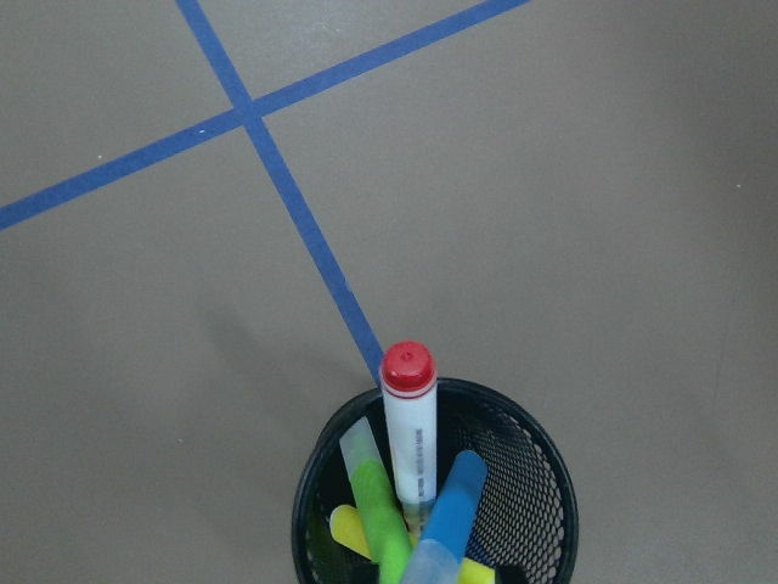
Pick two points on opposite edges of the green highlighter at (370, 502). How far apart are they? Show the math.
Real size ≈ 1.3 cm
Opposite edges: (358, 507), (392, 496)
Size in the image = √((392 − 358)² + (507 − 496)²) = 36 px
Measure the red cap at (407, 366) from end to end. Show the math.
Real size ≈ 1.4 cm
Opposite edges: (383, 379), (431, 355)
Size in the image = √((431 − 383)² + (379 − 355)²) = 54 px
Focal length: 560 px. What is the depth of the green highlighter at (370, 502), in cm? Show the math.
Distance = focal length × real size / size in the image = 560 × 1.3 / 36 = 20.2 cm
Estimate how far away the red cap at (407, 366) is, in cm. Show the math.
Distance = focal length × real size / size in the image = 560 × 1.4 / 54 = 14.5 cm
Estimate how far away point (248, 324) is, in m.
0.270
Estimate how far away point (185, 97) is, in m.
0.283
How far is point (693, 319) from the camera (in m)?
0.299
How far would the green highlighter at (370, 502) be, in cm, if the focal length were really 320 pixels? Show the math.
Distance = focal length × real size / size in the image = 320 × 1.3 / 36 = 11.6 cm
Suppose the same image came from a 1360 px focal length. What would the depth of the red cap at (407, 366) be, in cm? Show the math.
Distance = focal length × real size / size in the image = 1360 × 1.4 / 54 = 35.3 cm
